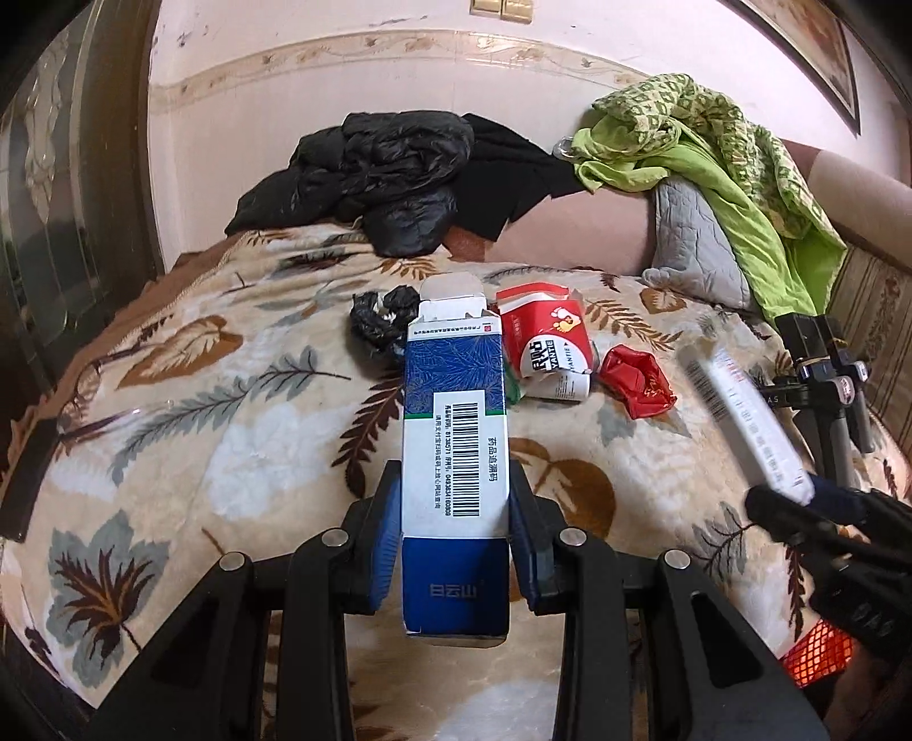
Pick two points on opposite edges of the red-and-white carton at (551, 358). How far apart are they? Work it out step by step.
Real size ≈ 10.7 cm
Edges: (532, 282), (562, 401)
Apparent size = √((562 - 532)² + (401 - 282)²) = 123 px
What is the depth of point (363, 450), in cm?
23.8
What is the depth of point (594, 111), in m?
0.723
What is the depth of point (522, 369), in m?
0.271
